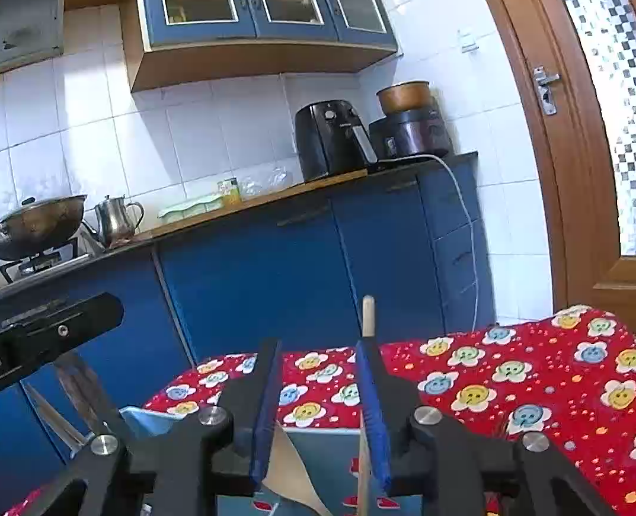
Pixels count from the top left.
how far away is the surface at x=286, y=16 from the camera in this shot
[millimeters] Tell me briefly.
The surface at x=286, y=16 has a depth from the camera of 1079 mm.

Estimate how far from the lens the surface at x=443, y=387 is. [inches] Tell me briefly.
The z-distance from the camera to the surface at x=443, y=387 is 12.4 in.

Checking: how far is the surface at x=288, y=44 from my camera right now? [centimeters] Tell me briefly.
From the viewpoint of this photo, the surface at x=288, y=44 is 111.3 cm away.

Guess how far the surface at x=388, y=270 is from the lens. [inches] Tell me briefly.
The z-distance from the camera to the surface at x=388, y=270 is 42.5 in.

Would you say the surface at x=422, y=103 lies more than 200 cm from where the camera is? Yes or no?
no

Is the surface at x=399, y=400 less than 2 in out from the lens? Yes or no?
no

